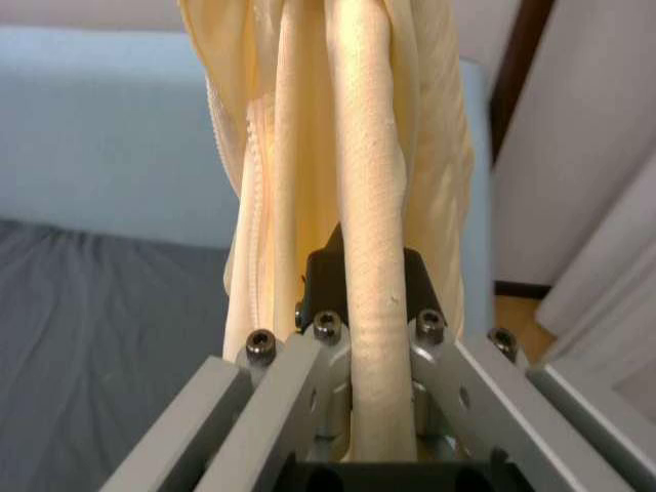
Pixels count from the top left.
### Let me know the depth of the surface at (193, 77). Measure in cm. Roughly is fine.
~64 cm.

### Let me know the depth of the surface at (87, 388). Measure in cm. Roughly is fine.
~64 cm.

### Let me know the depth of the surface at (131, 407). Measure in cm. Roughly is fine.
~63 cm.

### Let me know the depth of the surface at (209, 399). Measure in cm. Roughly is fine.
~7 cm.

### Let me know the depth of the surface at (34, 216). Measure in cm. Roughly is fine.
~92 cm.

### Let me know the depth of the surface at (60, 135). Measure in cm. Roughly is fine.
~74 cm.

